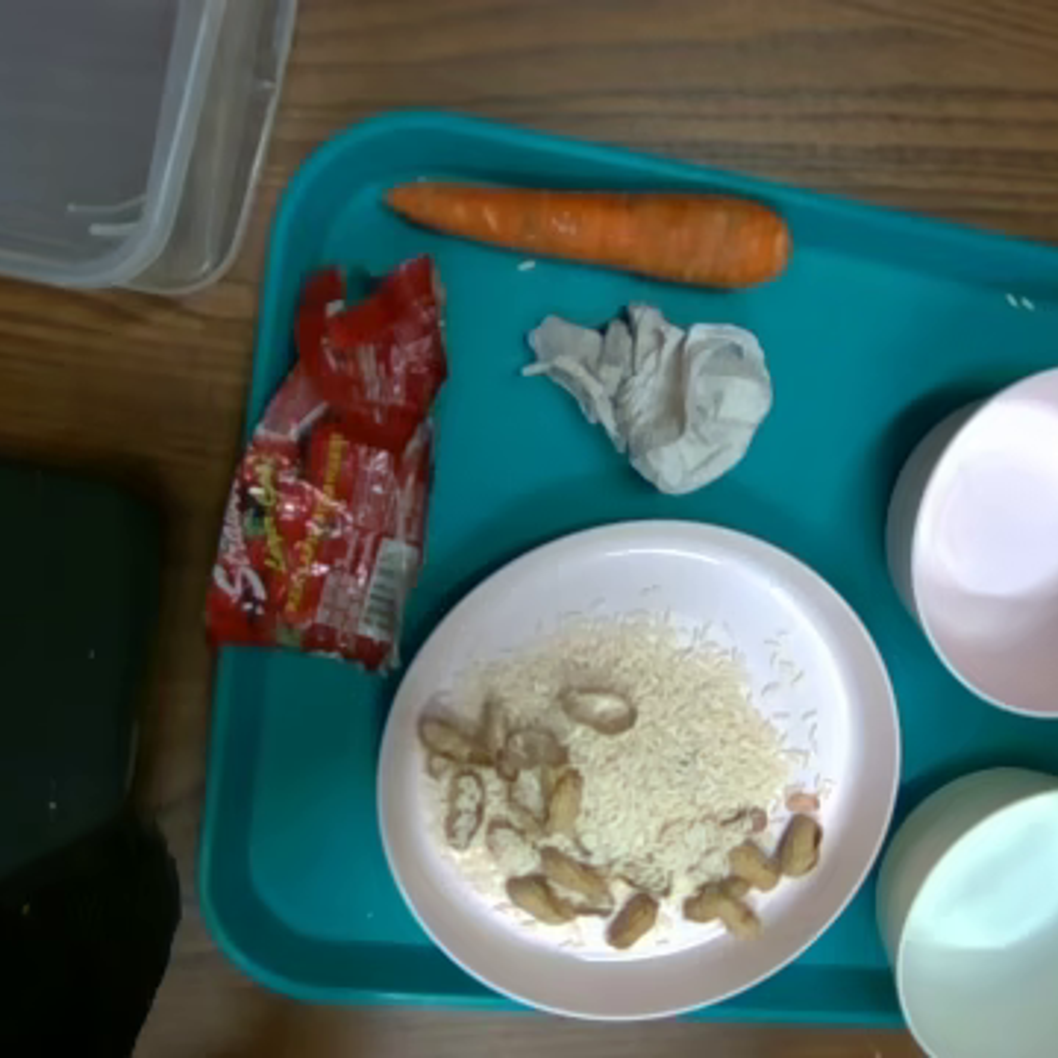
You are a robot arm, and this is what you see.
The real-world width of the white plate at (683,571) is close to 7 inches.
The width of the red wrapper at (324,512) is 2 inches.
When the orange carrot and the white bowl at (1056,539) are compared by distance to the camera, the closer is the orange carrot.
